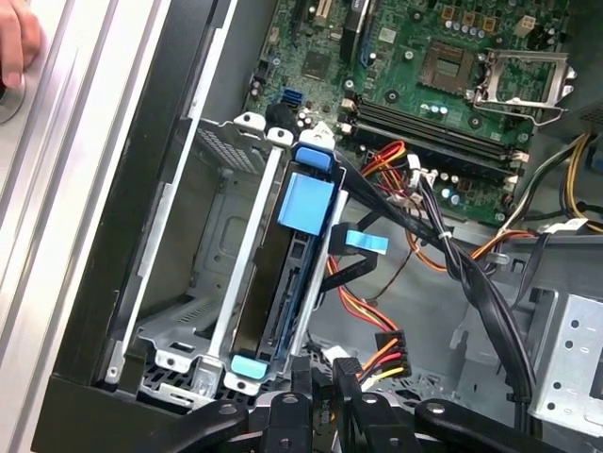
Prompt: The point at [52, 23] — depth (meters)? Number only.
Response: 0.348

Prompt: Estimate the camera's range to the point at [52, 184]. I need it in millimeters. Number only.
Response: 346

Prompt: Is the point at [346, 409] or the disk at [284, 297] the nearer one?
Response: point at [346, 409]

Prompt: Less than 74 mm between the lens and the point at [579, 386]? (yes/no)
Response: No

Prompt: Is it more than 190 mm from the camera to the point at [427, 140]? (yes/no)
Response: Yes

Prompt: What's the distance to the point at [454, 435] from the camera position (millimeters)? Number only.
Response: 102

